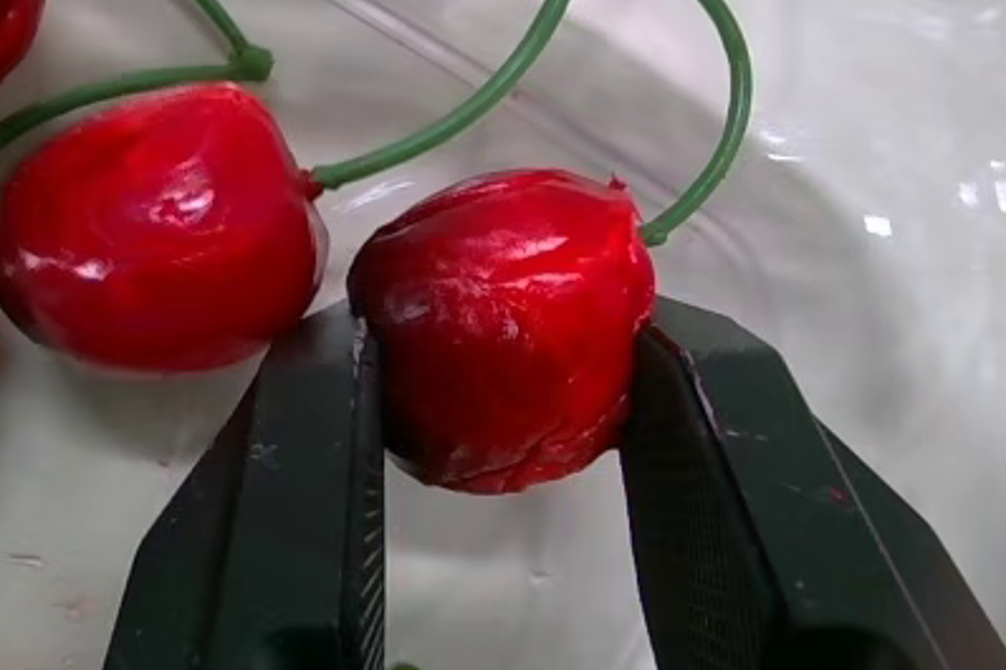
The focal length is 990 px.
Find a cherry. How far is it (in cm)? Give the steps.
Position in the image: (501, 302)
Opposite edges: (472, 181), (557, 478)
Size in the image = sqrt((557 - 472)^2 + (478 - 181)^2) = 309 px
Actual size ≈ 2.8 cm
Distance from the camera = focal length * actual size / size in the image = 990 * 2.8 / 309 = 9.0 cm
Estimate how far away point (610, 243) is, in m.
0.09
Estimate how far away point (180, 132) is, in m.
0.09
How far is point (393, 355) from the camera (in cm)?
8.6
